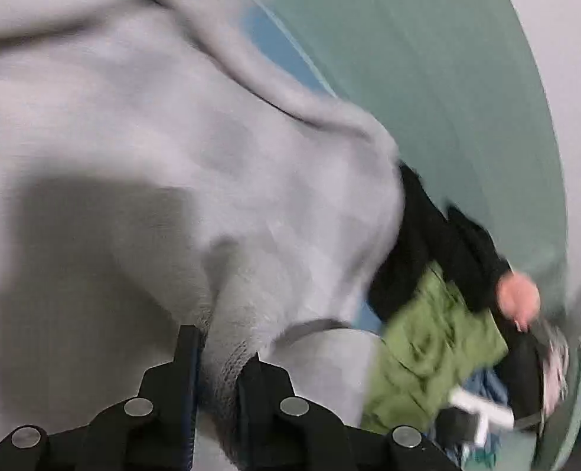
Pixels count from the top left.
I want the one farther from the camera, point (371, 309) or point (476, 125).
point (476, 125)
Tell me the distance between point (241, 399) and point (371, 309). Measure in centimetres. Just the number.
34.9
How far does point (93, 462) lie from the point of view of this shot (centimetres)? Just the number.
5.4
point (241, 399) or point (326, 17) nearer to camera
point (241, 399)
